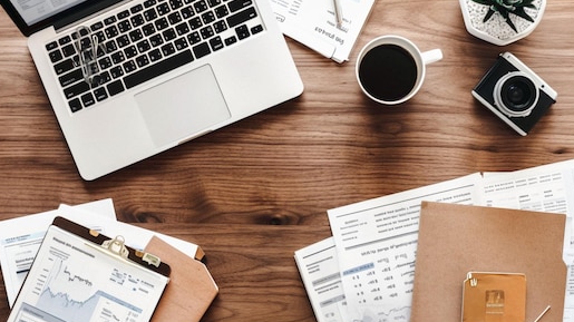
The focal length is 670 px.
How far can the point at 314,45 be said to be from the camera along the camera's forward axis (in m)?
0.96

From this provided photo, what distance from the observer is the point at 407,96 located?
90 centimetres

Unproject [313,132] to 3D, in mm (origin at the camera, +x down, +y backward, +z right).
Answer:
(-42, -958, 38)

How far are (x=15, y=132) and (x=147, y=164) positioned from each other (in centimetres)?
20

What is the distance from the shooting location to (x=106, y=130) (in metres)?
0.94

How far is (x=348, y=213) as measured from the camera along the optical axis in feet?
3.11

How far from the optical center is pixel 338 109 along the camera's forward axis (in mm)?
958

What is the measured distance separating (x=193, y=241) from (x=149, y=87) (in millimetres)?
227

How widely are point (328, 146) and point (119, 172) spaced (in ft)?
0.98

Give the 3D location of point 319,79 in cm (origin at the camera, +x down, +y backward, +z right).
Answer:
(-12, -96, 5)

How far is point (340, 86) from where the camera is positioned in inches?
37.8

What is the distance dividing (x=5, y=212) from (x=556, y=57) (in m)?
0.82

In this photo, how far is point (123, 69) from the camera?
0.93m

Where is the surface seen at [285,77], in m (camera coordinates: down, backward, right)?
(-0.12, -0.94, 0.00)

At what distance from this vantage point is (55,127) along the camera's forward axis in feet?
3.17

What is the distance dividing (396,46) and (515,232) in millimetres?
311

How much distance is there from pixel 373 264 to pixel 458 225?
13 cm

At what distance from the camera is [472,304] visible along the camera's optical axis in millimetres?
921
